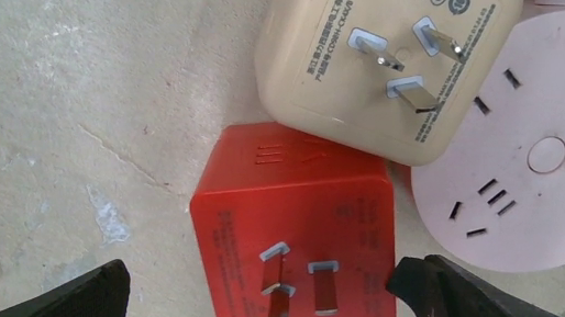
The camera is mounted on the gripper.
### How far ahead, along the approach direction, is the beige cube adapter from the gripper fingers? Give it in inches.
1.1 in

### What left-right shift would put the TCP in line with the round pink socket hub located at <550, 173>? Give it in inches.
3.9 in right

### How big is the sideways gap from the hand to the beige cube adapter, and which way? Give it in inches.
1.2 in right

